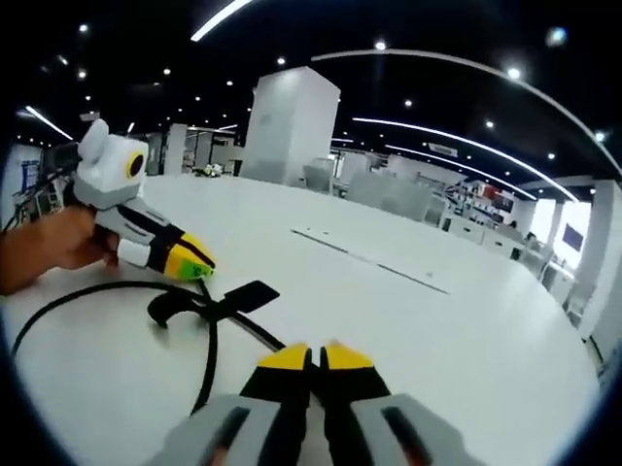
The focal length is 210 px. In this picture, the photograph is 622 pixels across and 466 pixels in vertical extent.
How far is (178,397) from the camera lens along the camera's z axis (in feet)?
0.247

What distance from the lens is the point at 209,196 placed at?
23.94 inches

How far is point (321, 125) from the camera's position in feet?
9.460

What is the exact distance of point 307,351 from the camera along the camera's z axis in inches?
3.80

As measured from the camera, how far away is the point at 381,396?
5.4cm

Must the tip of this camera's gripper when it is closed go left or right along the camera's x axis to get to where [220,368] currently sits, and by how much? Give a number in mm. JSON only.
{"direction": "left", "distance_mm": 72}

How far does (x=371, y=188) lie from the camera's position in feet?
3.285

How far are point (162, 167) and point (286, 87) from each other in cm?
525.8

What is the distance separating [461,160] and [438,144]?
90.0cm

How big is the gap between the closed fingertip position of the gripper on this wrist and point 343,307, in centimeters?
7.0

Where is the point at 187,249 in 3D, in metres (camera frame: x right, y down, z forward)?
(-0.124, 0.002, 0.173)

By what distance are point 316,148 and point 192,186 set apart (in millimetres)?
2645

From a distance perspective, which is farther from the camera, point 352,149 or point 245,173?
point 352,149

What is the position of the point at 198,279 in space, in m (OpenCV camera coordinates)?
(-0.116, 0.033, 0.183)

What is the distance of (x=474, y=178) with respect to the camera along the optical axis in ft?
15.175

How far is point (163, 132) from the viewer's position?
4.545 metres

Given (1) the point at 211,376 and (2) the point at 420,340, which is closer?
(1) the point at 211,376

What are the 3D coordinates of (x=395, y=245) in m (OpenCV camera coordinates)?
(0.178, -0.004, 0.419)

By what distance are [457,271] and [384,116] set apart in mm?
5368

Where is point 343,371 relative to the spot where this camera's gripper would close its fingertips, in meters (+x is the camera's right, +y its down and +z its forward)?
(0.002, -0.002, -0.053)

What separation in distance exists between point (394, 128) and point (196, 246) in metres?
6.231

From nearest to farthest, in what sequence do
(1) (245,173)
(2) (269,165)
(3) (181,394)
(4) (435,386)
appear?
(3) (181,394) < (4) (435,386) < (2) (269,165) < (1) (245,173)

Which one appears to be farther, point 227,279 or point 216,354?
point 227,279

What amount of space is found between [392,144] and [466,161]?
2466 millimetres

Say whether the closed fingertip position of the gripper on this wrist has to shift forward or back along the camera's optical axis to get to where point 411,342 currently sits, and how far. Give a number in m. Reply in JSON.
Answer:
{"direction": "forward", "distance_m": 0.028}

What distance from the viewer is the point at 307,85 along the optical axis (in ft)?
7.495

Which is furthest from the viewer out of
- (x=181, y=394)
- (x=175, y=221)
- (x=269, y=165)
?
(x=269, y=165)
